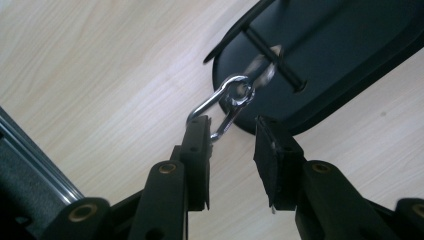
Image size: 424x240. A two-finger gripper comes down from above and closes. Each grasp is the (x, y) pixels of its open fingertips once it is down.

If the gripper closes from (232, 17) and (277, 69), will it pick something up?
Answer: No

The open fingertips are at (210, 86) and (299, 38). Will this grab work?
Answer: Yes

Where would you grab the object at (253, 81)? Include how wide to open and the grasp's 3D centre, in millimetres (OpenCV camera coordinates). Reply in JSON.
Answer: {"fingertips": [[207, 61], [324, 75]], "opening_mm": 73, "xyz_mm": [33, -32, 135]}

